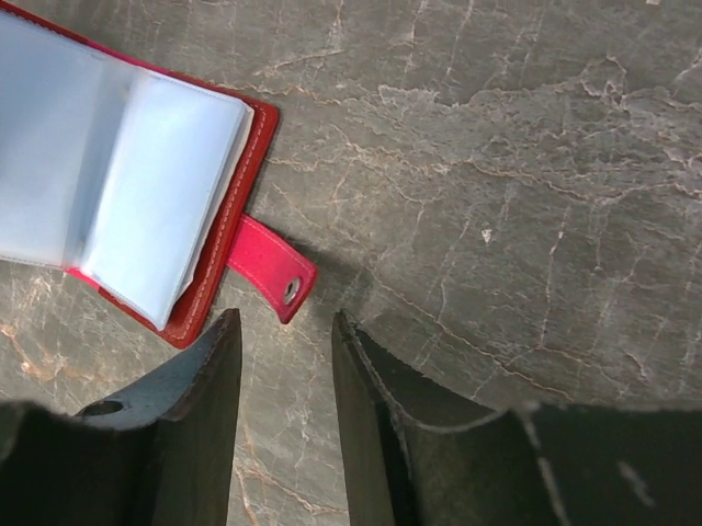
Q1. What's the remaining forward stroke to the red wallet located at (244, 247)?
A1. 4.0 cm.

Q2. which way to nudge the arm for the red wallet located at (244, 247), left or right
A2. Left.

